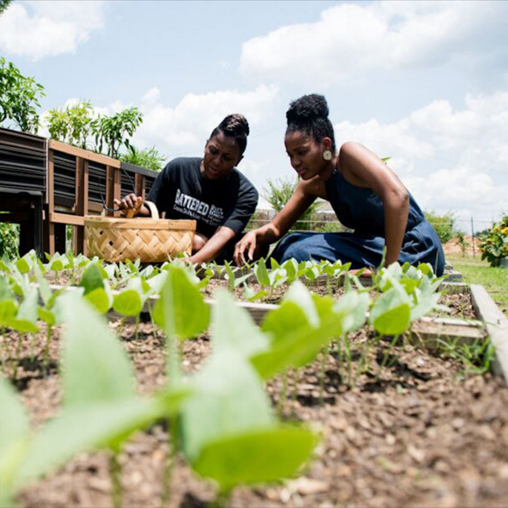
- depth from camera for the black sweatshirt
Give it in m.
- 3.49 meters
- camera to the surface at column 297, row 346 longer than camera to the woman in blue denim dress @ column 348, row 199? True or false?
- False
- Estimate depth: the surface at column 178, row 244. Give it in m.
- 3.00 meters
